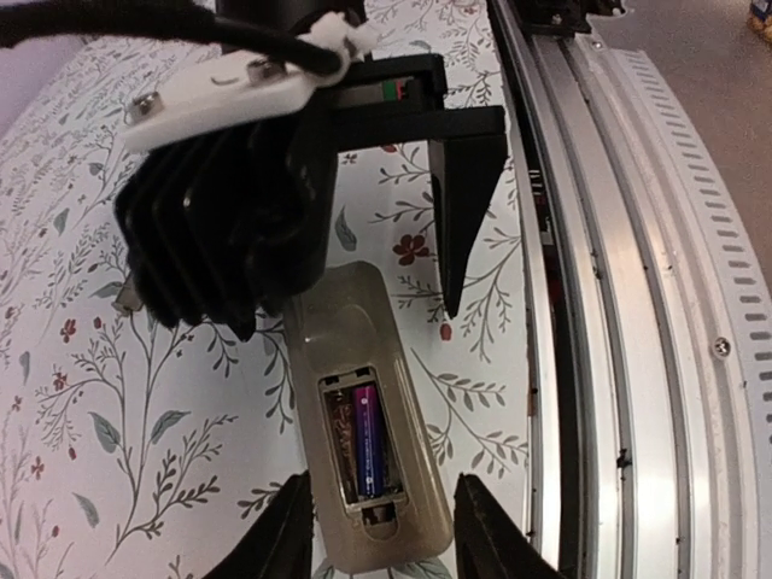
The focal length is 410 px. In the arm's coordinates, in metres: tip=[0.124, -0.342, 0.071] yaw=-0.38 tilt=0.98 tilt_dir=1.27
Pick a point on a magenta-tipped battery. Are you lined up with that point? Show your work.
Magenta-tipped battery: at (368, 419)
Where the gripper would land, going straight down: (400, 495)
Offset right in the image ≈ -0.012 m
Offset up in the image ≈ 0.030 m
Image right, in the arm's axes = (cos(yaw), sin(yaw)) = (cos(-0.38), sin(-0.38)) = (0.929, -0.371)
Image up, in the arm's axes = (-sin(yaw), cos(yaw)) = (0.371, 0.929)
Move = offset right × image right + offset up × image up = -0.012 × (0.929, -0.371) + 0.030 × (0.371, 0.929) = (0.000, 0.032) m
Goal = tip + move = (0.124, -0.342) + (0.000, 0.032) = (0.124, -0.310) m
Length of the move = √(0.000² + 0.032²) = 0.032 m
Lined up (within 0.02 m)? 0.032 ≥ 0.02, so no
